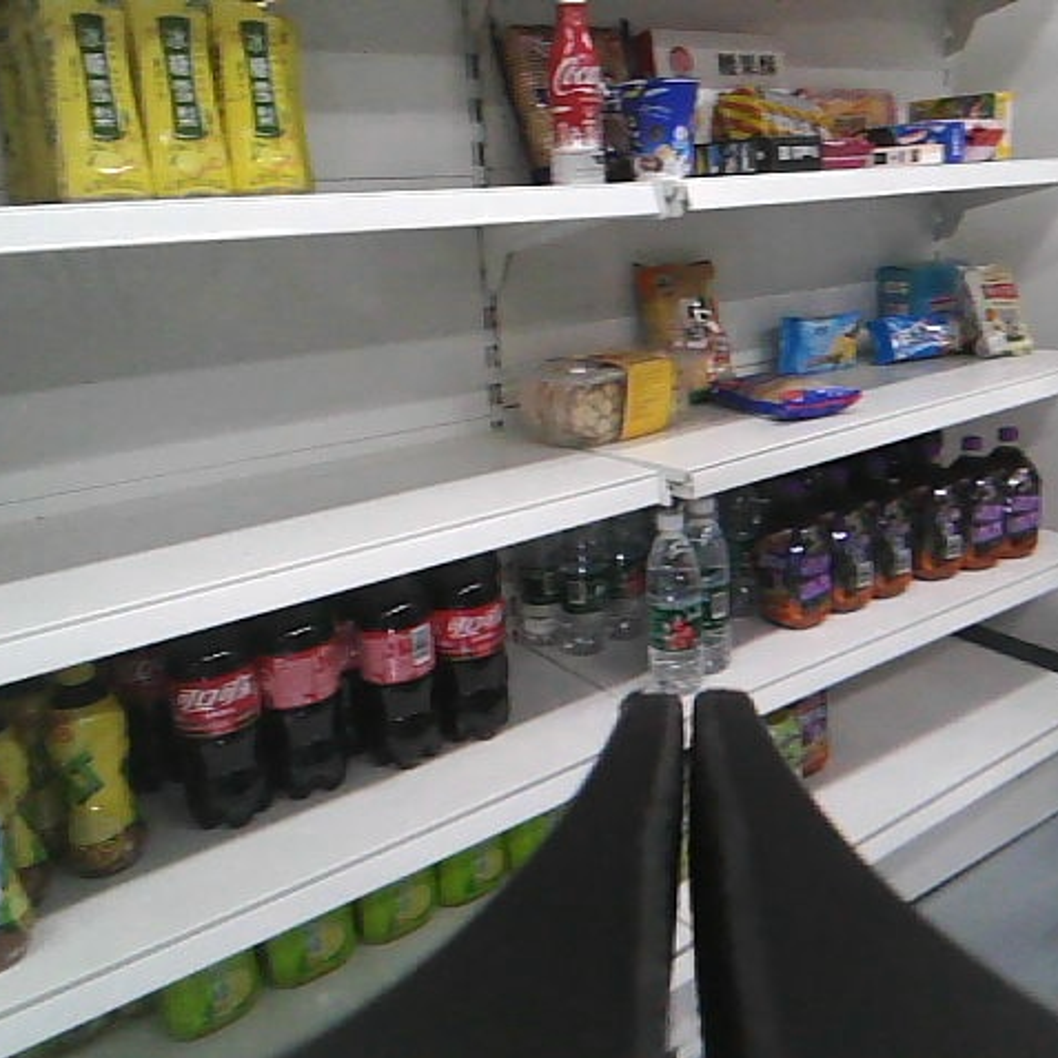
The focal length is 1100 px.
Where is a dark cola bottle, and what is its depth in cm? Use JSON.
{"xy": [469, 608], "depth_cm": 117.1}
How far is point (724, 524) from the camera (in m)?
1.508
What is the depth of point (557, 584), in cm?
142.1
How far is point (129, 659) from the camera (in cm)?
103.6
